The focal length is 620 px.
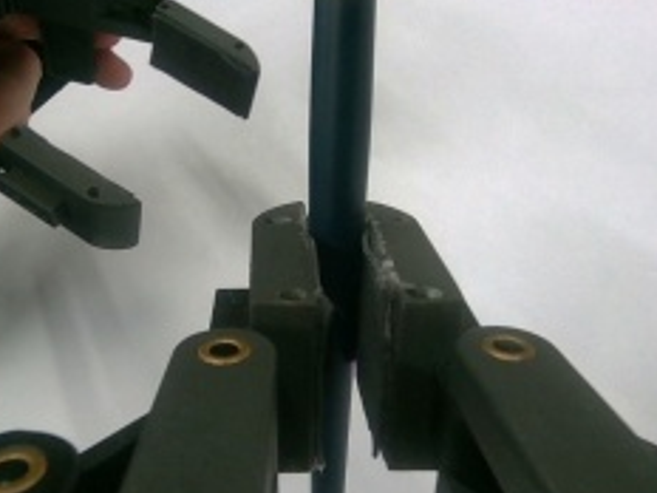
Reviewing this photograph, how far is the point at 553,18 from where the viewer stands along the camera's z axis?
0.25 m

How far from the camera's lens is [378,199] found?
0.23 meters

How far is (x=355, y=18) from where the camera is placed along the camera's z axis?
8.7 centimetres

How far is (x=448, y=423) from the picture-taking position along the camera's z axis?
79 mm

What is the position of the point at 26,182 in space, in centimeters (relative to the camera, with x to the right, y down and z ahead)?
(-7.9, -1.7, 15.6)

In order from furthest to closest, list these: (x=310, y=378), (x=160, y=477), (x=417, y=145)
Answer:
(x=417, y=145) > (x=310, y=378) > (x=160, y=477)

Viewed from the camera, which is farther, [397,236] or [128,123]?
[128,123]

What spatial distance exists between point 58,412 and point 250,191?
4.93 inches

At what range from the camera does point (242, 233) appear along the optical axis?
0.26 m

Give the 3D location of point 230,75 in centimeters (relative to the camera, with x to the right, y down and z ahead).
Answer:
(-3.2, -5.6, 20.2)

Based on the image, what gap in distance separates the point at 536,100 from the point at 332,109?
158mm

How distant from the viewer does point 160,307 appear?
0.838ft

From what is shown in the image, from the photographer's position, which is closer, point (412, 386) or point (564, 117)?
point (412, 386)

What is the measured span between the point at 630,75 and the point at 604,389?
0.373 feet

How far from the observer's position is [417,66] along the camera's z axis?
0.27 metres

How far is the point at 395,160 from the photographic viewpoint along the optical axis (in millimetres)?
242

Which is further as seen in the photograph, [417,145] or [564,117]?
[417,145]

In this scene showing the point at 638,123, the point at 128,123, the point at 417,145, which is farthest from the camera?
the point at 128,123

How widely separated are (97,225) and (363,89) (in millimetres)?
94

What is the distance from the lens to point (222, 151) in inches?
11.93

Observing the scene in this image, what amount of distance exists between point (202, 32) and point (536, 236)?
0.12 meters

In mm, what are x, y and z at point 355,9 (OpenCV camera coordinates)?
(4, -32, 87)

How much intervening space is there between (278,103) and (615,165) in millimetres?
163
